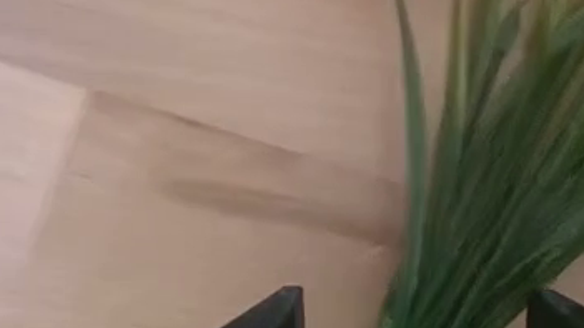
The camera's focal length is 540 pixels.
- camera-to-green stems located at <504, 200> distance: 4.4 inches
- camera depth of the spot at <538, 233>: 4.4 inches
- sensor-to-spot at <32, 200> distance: 4.9 inches
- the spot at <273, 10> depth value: 5.1 inches
